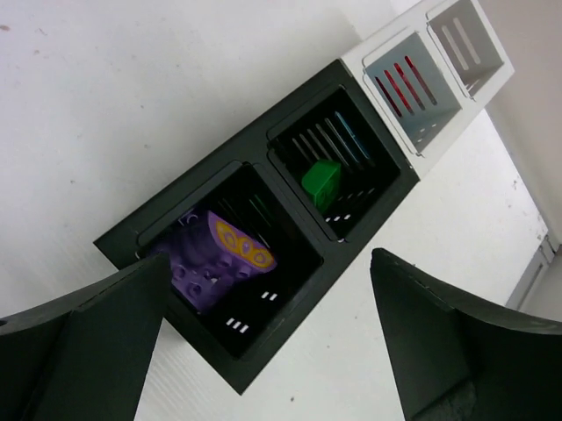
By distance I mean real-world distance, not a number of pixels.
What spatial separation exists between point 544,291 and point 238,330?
0.59 m

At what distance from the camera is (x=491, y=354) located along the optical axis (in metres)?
0.06

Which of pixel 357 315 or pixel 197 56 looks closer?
pixel 197 56

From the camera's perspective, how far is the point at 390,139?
24.5 centimetres

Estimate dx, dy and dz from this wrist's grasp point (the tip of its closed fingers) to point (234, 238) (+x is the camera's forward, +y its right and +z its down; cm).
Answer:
(6.9, -2.5, -0.3)

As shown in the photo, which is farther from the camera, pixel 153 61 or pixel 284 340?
pixel 153 61

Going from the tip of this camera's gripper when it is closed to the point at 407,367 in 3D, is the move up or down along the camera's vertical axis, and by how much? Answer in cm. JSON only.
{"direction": "down", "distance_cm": 2.9}

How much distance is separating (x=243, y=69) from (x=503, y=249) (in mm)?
448

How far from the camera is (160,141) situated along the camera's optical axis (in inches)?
11.80

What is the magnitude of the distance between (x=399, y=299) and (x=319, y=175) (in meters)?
0.17

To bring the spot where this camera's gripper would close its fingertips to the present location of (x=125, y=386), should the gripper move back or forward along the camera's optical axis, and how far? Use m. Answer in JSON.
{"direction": "back", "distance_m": 0.044}

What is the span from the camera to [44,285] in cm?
25.0

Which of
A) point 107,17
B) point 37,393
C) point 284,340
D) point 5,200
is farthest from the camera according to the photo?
point 107,17

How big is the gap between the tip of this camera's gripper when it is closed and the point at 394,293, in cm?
5.4

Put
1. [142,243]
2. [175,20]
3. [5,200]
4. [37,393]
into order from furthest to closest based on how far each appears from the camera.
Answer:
[175,20], [5,200], [142,243], [37,393]

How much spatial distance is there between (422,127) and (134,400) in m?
0.30

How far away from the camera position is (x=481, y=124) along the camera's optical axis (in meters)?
0.52

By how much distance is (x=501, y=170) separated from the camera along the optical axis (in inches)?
20.91

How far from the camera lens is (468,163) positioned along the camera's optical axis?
494mm

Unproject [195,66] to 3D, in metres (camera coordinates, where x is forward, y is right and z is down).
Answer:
(0.322, -0.081, -0.137)

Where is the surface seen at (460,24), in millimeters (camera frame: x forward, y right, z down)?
(333, 173, -183)

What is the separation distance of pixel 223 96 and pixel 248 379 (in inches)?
9.97

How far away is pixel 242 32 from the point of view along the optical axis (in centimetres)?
34.9

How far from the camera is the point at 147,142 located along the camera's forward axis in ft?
0.97

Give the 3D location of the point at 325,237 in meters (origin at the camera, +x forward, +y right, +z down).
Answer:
(0.211, 0.026, 0.015)

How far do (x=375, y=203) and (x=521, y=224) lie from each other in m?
0.44

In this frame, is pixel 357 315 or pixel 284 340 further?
pixel 357 315
